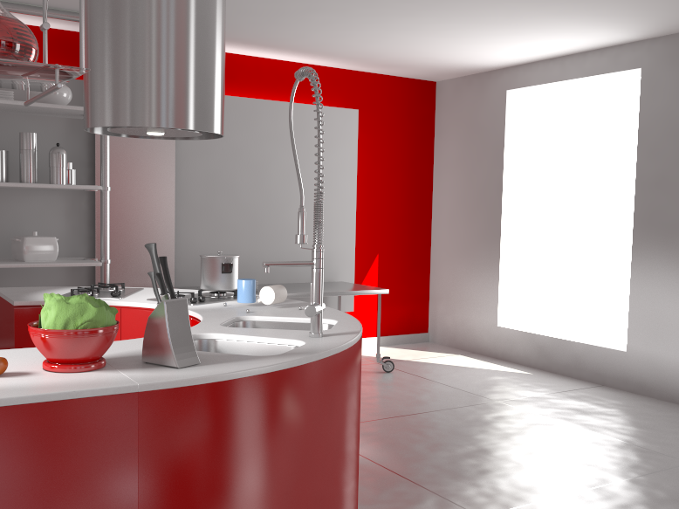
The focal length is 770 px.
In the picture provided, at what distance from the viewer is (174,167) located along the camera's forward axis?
5964 mm

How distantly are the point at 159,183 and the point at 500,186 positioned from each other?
2.99m

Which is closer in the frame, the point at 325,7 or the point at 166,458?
the point at 166,458

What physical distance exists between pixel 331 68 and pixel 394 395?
3148mm

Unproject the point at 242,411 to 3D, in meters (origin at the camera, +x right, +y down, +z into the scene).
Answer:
(-0.26, 0.42, 2.07)

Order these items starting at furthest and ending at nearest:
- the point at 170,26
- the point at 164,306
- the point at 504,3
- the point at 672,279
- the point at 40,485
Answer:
the point at 672,279 > the point at 504,3 > the point at 170,26 > the point at 164,306 > the point at 40,485

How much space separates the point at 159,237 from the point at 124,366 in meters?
3.96

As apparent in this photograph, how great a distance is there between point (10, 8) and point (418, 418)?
12.2 feet

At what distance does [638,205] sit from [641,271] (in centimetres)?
48

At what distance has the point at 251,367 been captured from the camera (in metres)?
2.09

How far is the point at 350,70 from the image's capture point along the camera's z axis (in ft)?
23.5

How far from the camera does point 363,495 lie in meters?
3.55

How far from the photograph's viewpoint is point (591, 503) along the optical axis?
3.50m

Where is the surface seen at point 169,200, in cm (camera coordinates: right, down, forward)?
(-130, -41, 596)

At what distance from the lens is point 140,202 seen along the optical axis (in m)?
5.84

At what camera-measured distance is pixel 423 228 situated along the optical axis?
25.3ft

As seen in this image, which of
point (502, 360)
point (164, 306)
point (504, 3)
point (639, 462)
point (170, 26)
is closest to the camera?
point (164, 306)

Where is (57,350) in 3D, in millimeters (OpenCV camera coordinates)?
(-713, 243, 1962)

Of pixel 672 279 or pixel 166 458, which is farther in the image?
pixel 672 279

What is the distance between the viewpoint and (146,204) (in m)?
5.87

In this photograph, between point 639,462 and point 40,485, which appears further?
point 639,462

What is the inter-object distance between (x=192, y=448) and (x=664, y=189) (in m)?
4.54

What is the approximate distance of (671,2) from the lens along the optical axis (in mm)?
4640
